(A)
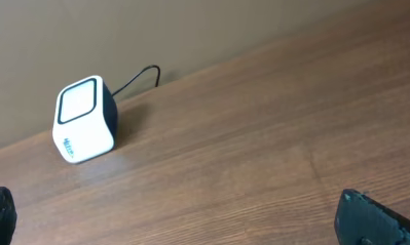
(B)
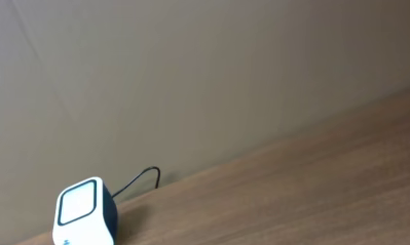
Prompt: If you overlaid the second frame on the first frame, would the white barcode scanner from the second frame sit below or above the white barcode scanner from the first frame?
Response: below

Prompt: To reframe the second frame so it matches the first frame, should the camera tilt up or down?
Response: down

